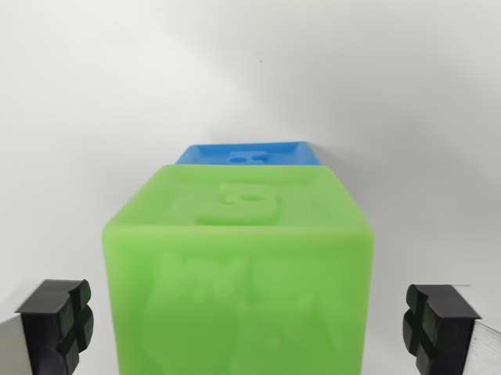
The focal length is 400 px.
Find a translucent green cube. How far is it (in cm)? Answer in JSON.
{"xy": [239, 265], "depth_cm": 8.2}
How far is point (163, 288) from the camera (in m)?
0.083
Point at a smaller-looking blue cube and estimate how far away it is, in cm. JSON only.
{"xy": [284, 152], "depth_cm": 16.4}
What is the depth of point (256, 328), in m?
0.086
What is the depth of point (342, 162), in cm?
18.2
